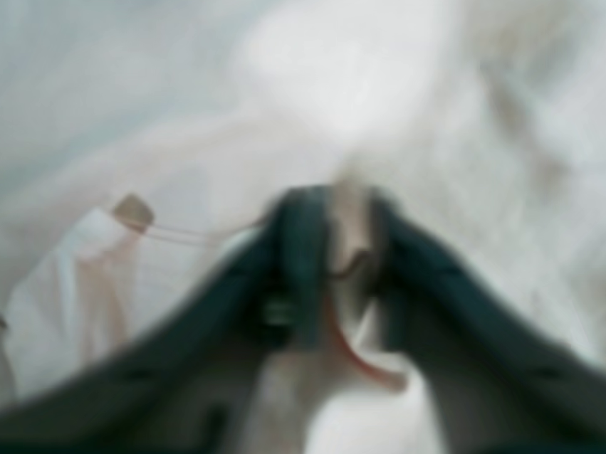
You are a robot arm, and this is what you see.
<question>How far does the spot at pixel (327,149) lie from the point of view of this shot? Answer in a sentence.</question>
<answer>The depth is 17.0 centimetres.</answer>
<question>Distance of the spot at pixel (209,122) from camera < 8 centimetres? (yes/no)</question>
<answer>no</answer>
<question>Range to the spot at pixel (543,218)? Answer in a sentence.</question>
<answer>I'd say 14.9 centimetres.</answer>
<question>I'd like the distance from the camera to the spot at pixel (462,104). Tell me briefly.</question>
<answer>Depth: 15.8 centimetres.</answer>
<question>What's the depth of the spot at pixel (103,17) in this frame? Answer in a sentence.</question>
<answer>It's roughly 19.1 centimetres from the lens.</answer>
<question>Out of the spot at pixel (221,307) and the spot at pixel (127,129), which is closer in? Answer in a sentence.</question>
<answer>The spot at pixel (221,307) is closer to the camera.</answer>
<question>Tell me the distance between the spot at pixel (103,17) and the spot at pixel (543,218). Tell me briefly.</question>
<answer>Looks like 21.4 centimetres.</answer>
